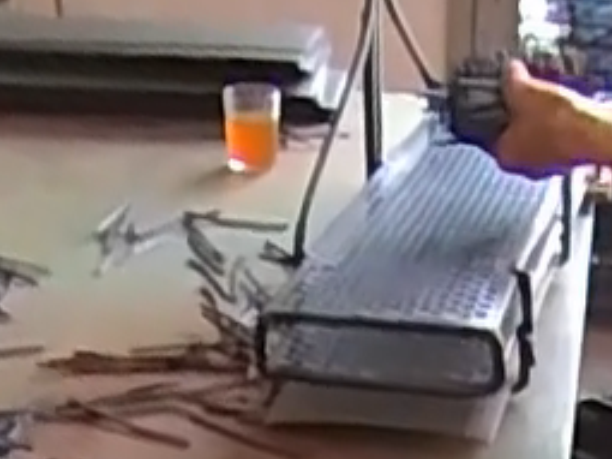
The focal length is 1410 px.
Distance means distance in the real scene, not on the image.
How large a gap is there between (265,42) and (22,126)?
284mm

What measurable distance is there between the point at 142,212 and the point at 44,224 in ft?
0.443

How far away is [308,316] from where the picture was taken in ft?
2.805

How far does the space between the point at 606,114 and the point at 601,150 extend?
4.3 cm

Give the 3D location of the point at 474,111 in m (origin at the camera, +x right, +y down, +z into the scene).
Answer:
(0.119, -0.084, 1.000)

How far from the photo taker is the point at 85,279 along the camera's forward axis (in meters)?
1.169

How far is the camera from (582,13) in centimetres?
280.3

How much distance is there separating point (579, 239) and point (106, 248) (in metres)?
0.407

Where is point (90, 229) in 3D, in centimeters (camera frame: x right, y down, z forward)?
(-19.7, 0.0, 128.1)

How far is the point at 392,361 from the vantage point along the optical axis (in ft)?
2.802

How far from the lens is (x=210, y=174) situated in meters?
1.430

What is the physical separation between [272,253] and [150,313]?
151mm

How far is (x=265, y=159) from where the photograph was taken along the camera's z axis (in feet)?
4.610

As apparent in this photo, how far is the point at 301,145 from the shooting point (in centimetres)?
144.6

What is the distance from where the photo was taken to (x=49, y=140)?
4.937 ft

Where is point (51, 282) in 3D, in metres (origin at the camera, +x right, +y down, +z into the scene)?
(-0.208, 0.043, 1.153)

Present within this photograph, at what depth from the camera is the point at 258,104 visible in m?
1.365
